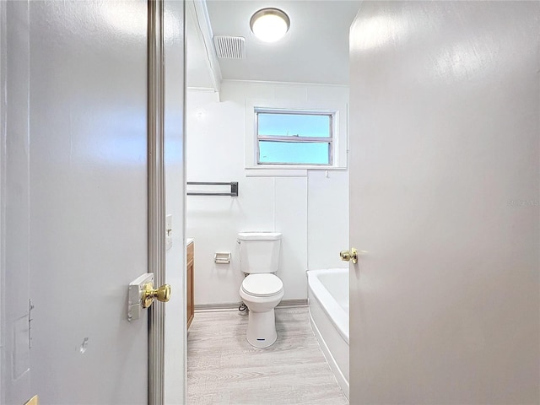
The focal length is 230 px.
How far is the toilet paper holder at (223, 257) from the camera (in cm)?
232.0
